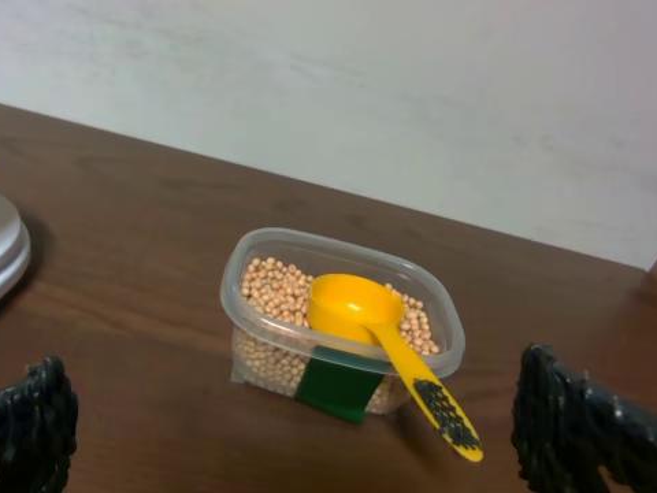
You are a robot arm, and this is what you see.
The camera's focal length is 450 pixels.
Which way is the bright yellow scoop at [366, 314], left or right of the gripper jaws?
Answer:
right
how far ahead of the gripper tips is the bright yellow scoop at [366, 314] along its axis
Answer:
around 17.3 centimeters
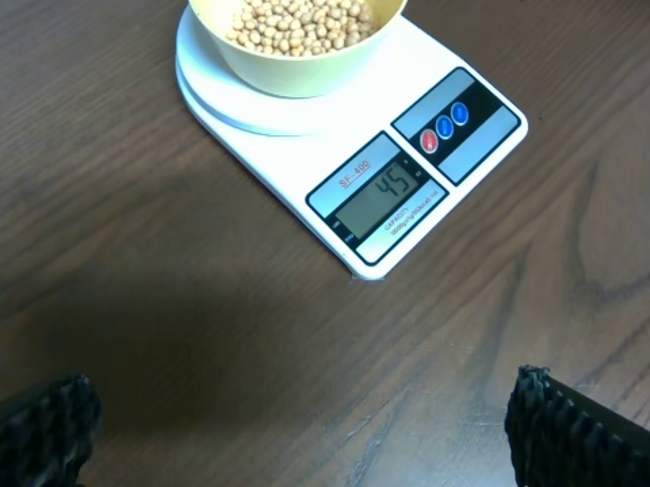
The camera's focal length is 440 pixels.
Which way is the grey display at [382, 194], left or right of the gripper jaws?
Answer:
right
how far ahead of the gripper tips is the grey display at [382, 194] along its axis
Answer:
around 16.9 centimeters
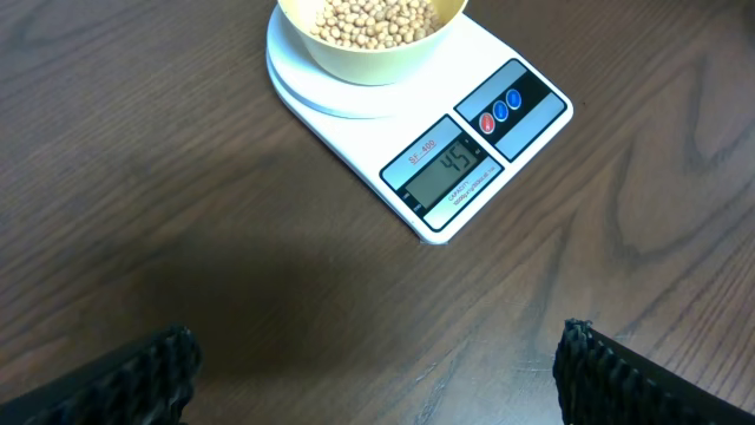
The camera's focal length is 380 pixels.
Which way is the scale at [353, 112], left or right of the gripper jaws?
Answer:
left
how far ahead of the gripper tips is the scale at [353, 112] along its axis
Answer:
around 18.7 centimeters
